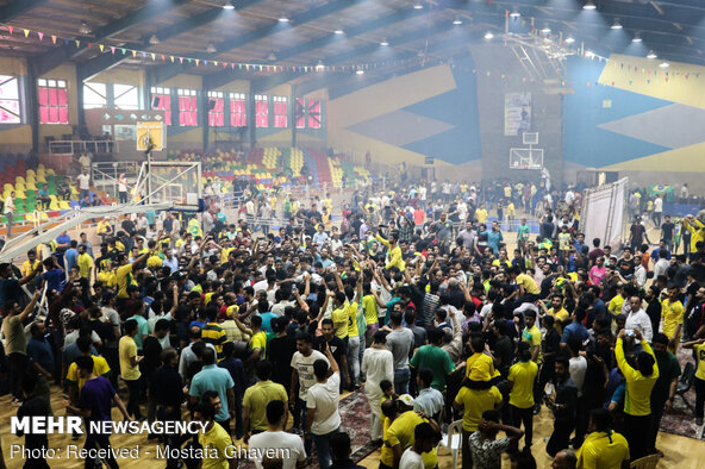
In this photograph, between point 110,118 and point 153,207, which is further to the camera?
point 110,118

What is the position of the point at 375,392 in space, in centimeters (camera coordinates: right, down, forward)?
(24, 163, 639)

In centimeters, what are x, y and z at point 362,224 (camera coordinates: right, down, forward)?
(27, -27, 1666)

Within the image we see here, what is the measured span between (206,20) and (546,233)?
508 inches

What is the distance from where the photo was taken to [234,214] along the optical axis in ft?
75.5

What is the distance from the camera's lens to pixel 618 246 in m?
16.9

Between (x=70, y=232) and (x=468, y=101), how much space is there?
919 inches

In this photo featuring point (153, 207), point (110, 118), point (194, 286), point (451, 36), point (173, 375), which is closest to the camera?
point (173, 375)

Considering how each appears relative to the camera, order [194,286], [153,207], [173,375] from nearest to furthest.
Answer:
[173,375] → [194,286] → [153,207]

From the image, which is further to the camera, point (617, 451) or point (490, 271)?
point (490, 271)

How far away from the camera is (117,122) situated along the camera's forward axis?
78.7ft

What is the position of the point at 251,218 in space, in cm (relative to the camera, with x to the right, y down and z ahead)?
(-341, -54, 2106)

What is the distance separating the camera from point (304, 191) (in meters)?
29.4

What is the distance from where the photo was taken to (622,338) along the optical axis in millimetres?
6096

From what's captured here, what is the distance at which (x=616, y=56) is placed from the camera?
1146 inches

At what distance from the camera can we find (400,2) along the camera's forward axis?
22549 millimetres

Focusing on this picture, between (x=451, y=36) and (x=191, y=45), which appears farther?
(x=451, y=36)

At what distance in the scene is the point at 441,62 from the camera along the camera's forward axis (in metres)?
34.9

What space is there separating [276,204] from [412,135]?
51.8ft

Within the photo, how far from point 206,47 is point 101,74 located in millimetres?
4434

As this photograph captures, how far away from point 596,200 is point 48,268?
475 inches

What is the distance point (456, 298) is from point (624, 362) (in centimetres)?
294

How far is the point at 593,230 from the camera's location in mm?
15352
